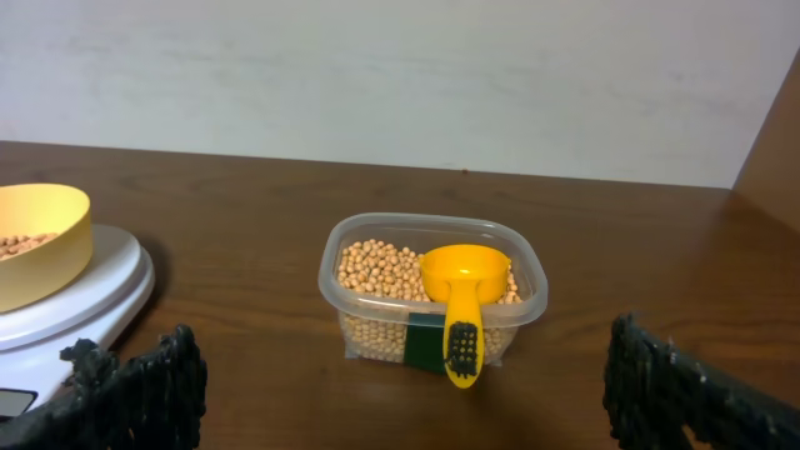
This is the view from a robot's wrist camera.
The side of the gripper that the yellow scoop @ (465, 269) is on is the right.
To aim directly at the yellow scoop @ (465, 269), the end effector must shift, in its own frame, down.
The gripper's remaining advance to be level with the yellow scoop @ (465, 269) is 20.1 centimetres.
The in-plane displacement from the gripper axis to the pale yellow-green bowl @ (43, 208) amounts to 29.3 centimetres left and 5.5 centimetres down.
